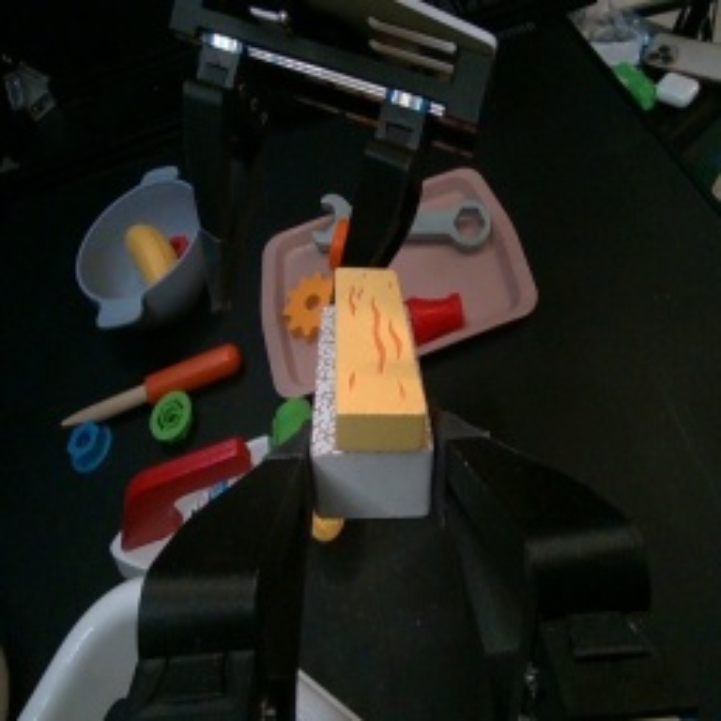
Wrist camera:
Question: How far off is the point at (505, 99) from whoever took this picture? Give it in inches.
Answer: 20.1 inches

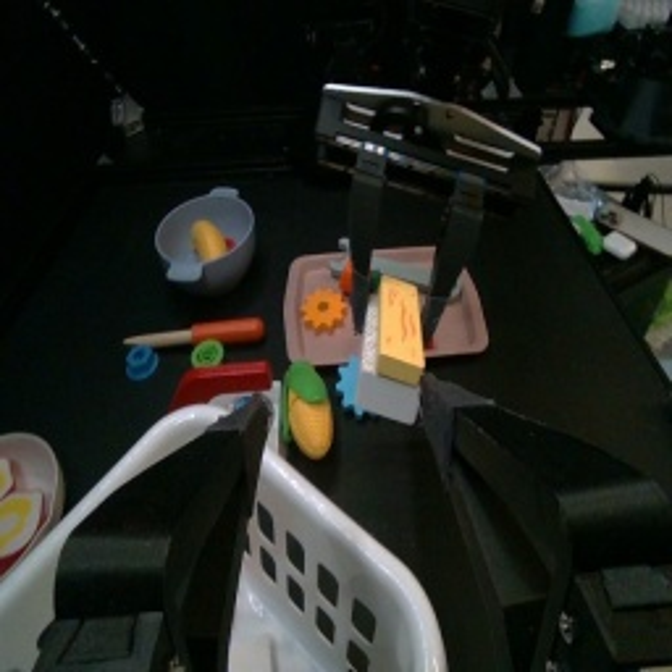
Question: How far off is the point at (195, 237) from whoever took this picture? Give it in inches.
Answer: 21.4 inches

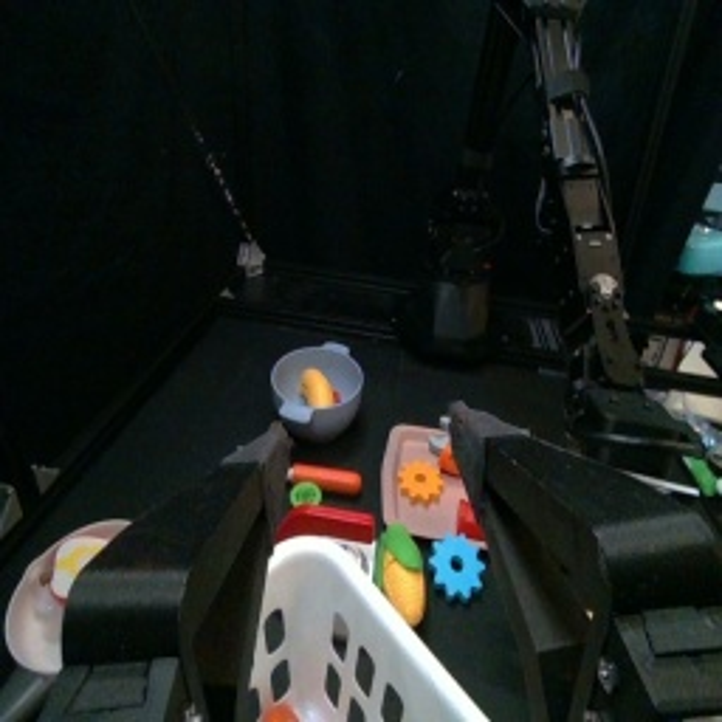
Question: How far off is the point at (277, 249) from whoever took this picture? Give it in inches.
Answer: 40.5 inches

